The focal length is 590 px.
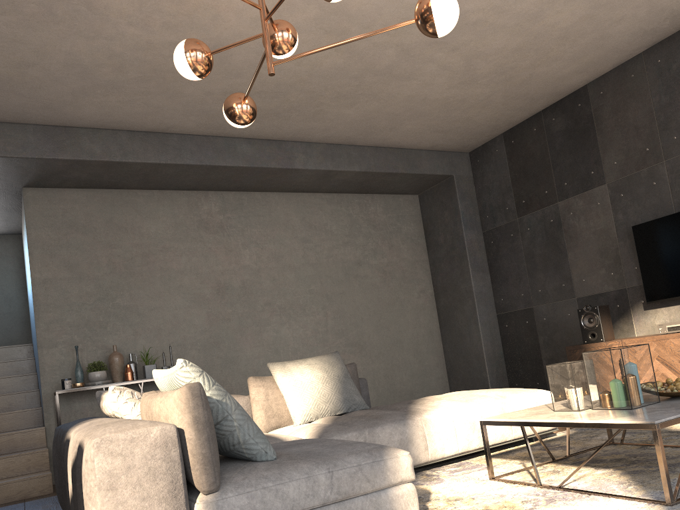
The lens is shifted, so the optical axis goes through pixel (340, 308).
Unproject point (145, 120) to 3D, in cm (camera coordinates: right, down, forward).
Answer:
(-172, -166, 517)

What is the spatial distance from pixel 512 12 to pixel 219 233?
3.56 meters

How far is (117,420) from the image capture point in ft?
7.21

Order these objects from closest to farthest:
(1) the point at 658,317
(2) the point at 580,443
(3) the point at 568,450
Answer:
(3) the point at 568,450
(2) the point at 580,443
(1) the point at 658,317

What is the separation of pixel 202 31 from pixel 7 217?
3.59 m

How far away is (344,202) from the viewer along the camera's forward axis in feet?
23.5

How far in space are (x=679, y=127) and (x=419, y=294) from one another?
3406 millimetres

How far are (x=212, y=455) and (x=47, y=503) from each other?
3.10 m

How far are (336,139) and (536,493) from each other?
4625mm

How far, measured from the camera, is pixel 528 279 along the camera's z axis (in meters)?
6.59

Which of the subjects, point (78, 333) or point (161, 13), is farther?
point (78, 333)

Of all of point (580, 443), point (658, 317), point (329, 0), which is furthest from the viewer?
point (658, 317)

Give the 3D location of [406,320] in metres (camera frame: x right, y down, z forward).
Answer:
(0.83, 0.15, 7.34)

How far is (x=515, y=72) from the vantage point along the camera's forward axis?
5273 millimetres

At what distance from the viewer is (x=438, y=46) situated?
4643 millimetres

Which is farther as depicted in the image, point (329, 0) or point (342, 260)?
point (342, 260)

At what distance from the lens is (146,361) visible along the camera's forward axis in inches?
221

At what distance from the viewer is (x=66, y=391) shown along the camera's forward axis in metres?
5.11

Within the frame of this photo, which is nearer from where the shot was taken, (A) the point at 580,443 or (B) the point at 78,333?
(A) the point at 580,443

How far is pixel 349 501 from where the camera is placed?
2.07 meters

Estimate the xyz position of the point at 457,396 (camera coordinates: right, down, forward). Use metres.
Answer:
(0.75, 0.56, 3.74)

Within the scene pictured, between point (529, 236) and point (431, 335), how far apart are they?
1.77m

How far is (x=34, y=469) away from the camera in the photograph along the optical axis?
4927 mm
